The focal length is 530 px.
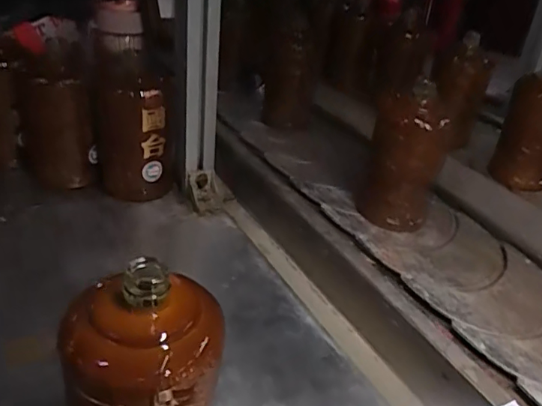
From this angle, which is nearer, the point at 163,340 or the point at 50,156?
the point at 163,340

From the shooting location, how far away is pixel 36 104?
764 millimetres

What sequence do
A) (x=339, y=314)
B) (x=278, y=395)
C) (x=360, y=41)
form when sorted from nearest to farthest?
(x=278, y=395), (x=339, y=314), (x=360, y=41)

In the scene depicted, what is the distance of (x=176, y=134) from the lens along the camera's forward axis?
72.2cm

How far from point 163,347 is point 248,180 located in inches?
21.77

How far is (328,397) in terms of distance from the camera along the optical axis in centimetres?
48.4

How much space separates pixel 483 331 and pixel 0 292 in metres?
0.491

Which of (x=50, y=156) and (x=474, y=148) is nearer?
(x=50, y=156)

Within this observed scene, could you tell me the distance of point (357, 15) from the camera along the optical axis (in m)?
1.208

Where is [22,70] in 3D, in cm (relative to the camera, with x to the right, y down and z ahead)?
(-36.2, -19.4, 77.7)

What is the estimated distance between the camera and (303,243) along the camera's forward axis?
2.165 ft

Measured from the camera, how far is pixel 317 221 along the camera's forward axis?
66.2cm

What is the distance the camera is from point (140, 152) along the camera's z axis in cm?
71.1

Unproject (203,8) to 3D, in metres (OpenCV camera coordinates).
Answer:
(-0.083, -0.241, 0.655)

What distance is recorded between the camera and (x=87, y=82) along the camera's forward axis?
71.7cm

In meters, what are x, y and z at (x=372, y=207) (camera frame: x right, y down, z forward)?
(0.134, 0.006, 0.695)

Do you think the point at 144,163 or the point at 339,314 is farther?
the point at 144,163

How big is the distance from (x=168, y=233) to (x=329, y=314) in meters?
0.237

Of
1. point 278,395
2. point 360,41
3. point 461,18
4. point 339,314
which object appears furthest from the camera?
point 461,18

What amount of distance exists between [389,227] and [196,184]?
0.891 feet

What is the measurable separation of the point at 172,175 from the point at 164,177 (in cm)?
1.1

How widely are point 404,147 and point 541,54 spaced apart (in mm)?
614

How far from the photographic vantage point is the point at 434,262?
2.068 feet
